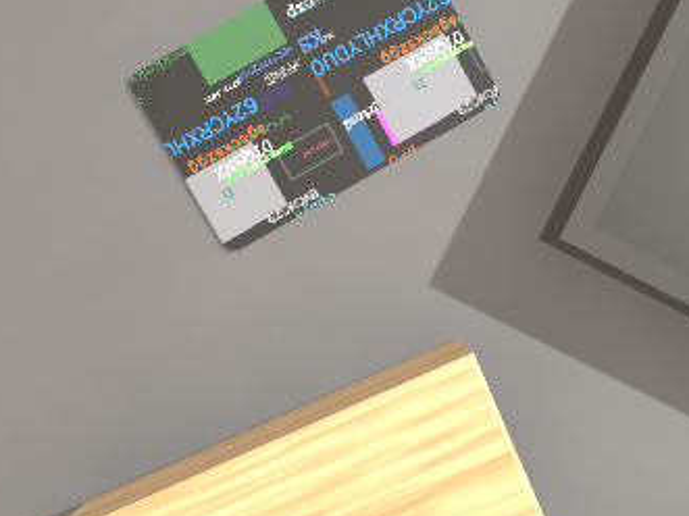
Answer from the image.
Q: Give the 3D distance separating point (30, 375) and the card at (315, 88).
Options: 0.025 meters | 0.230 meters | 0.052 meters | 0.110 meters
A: 0.110 meters
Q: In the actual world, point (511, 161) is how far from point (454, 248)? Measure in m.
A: 0.029 meters
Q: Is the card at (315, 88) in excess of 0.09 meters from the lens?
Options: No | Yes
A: Yes
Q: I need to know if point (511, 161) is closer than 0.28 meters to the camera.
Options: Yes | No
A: Yes
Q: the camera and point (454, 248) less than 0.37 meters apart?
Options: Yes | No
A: Yes
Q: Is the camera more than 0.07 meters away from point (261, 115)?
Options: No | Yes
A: Yes
